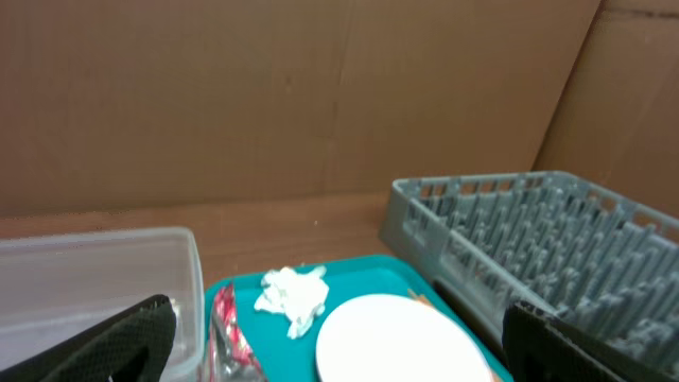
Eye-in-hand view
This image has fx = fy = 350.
<question>closest to fingertips? the white tissue at (293, 296) / the teal tray at (359, 276)</question>
<answer>the white tissue</answer>
